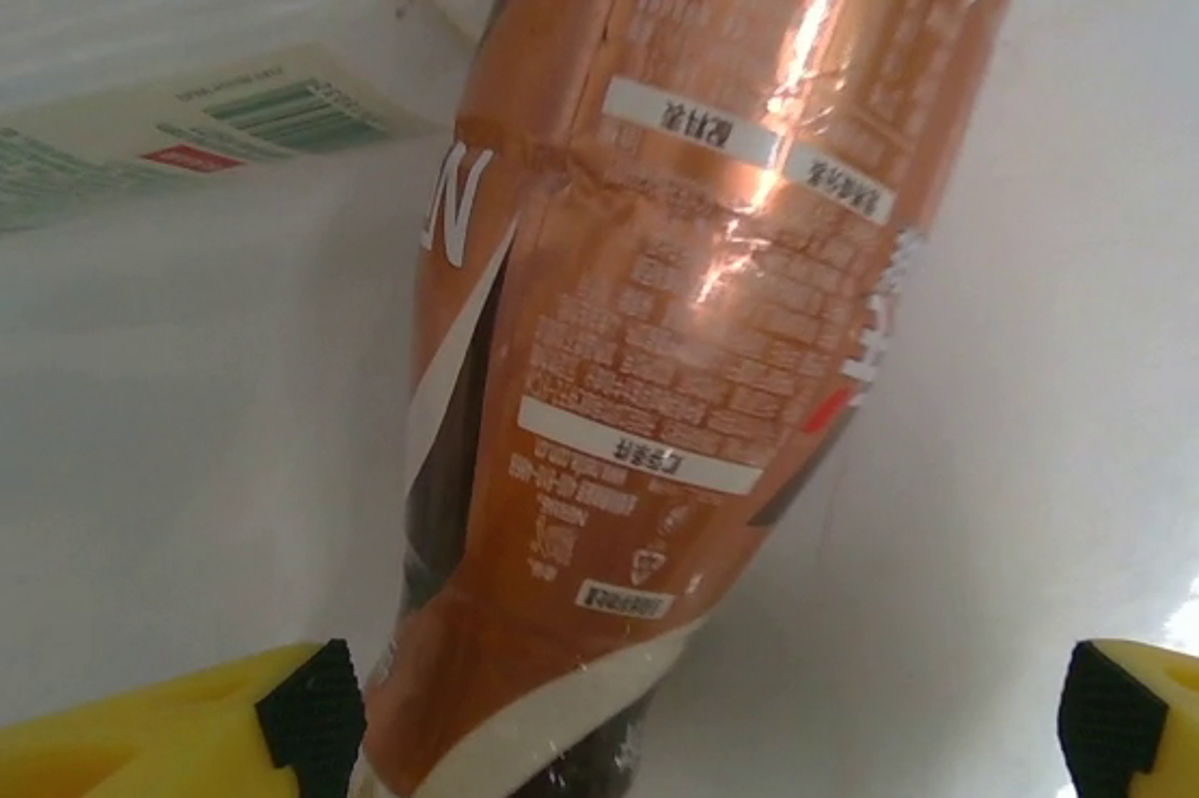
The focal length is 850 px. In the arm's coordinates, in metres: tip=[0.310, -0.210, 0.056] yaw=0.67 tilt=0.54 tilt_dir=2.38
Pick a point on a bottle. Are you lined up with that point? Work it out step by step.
Bottle: pixel (736, 48)
Where the gripper would land: (725, 614)
Error right in the image ~ 0.005 m
Error up in the image ~ 0.061 m
Image right, in the arm's axes = (cos(yaw), sin(yaw)) = (cos(0.67), sin(0.67)) = (0.784, 0.621)
Image up, in the arm's axes = (-sin(yaw), cos(yaw)) = (-0.621, 0.784)
Move = error right * image right + error up * image up = 0.005 * (0.784, 0.621) + 0.061 * (-0.621, 0.784) = (-0.034, 0.051) m
Goal = tip + move = (0.310, -0.210) + (-0.034, 0.051) = (0.276, -0.159) m
Distance to move = sqrt((-0.034)**2 + 0.051**2) = 0.061 m
Lined up (within 0.02 m)? 0.061 >= 0.02, so no
